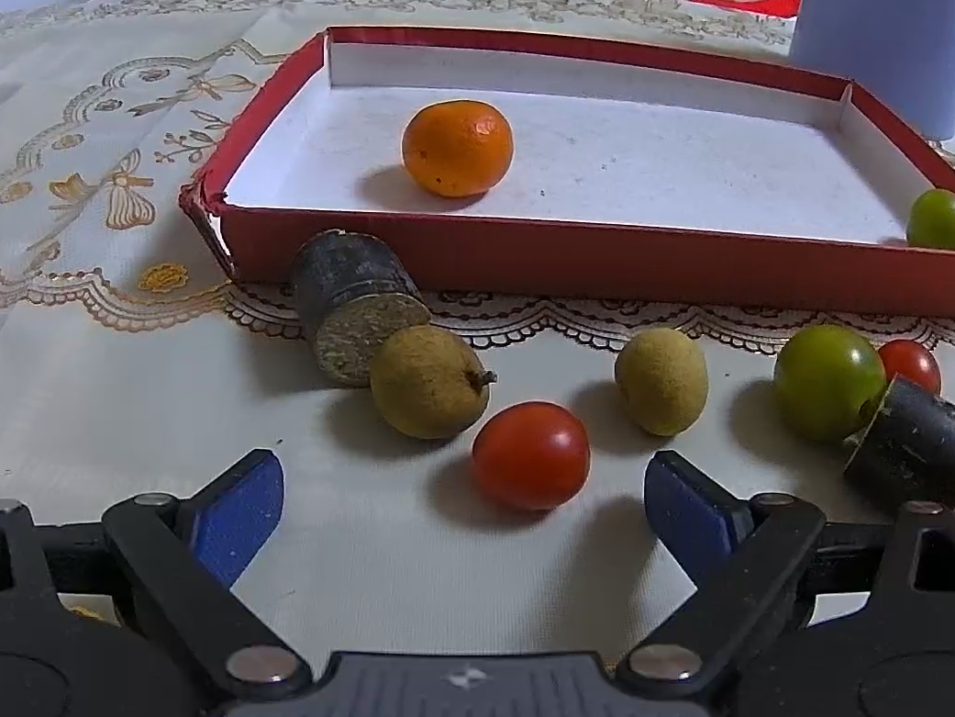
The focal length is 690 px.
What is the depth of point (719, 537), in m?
0.103
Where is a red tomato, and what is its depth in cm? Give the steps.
Location: (529, 454)
Endpoints: (471, 456), (589, 456)
Span in the image = 589 - 471 = 118 px
True span ~ 2.7 cm
Depth = focal length * true span / span in the image = 690 * 2.7 / 118 = 15.8 cm
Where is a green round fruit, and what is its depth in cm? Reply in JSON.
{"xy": [830, 372], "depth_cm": 17.0}
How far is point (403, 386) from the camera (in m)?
0.168
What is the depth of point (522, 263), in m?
0.214
